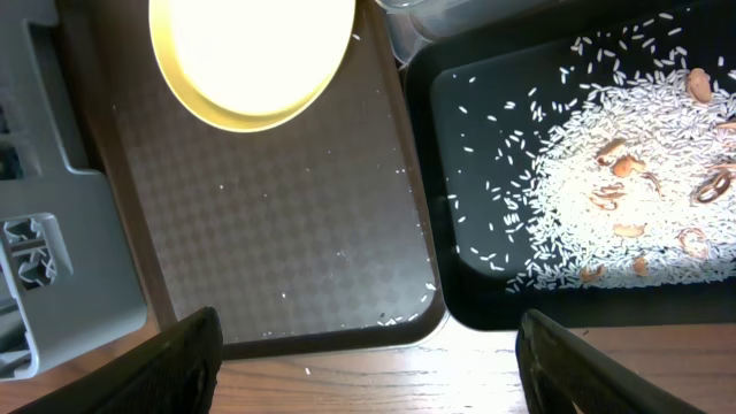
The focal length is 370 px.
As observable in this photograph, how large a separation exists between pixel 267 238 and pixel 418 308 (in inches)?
5.64

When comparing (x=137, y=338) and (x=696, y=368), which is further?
(x=137, y=338)

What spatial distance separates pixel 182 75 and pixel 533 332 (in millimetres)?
338

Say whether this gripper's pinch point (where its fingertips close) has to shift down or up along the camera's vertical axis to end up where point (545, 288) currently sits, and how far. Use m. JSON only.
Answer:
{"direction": "down", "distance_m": 0.024}

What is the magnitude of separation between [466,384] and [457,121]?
205 millimetres

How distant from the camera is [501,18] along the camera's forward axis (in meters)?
0.238

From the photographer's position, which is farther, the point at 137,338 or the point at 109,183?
the point at 137,338

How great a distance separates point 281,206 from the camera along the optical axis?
1.055ft

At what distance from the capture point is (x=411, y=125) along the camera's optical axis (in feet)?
0.864

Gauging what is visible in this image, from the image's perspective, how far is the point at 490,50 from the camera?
0.248 meters

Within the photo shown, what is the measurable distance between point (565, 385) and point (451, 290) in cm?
19.8

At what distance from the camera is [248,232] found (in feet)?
1.104

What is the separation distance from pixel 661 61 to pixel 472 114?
11.2cm

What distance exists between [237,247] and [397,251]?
0.496 ft

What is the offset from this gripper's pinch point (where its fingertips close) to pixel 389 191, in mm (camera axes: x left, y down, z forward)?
(-19, -45, 193)

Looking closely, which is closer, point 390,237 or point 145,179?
point 390,237

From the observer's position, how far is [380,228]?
0.296 metres

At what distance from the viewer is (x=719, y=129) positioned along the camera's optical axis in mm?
215

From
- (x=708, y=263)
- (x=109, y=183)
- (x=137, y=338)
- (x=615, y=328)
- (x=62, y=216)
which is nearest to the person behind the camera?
(x=708, y=263)

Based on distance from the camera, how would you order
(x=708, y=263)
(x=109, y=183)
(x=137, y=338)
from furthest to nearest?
1. (x=137, y=338)
2. (x=109, y=183)
3. (x=708, y=263)

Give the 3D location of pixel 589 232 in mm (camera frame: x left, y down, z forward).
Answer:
(-150, 19, 247)

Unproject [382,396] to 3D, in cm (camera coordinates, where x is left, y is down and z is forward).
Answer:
(-1.5, 16.6, 32.2)

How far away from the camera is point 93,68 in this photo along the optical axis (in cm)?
36.7

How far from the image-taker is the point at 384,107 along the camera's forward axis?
27.9 cm

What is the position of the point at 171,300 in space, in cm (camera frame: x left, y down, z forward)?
(19.8, 9.8, 38.0)

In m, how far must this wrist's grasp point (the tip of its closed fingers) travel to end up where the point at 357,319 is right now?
0.228

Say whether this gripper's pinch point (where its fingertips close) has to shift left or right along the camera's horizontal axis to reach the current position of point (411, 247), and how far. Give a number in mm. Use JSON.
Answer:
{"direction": "right", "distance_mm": 36}
